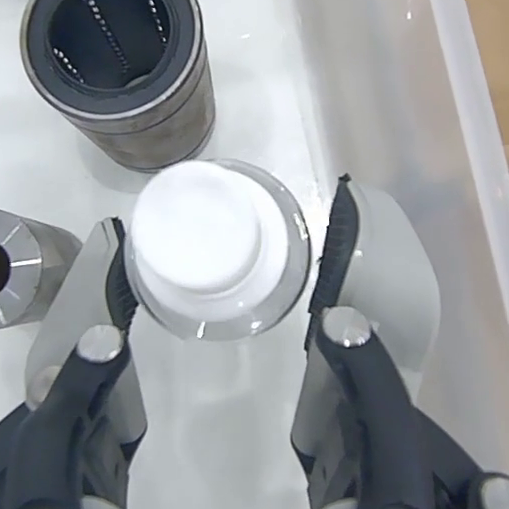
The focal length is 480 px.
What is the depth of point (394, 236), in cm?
10.5
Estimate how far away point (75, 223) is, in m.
0.196
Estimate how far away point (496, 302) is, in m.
0.099
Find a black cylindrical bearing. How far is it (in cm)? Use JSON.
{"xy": [112, 30], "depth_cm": 16.0}
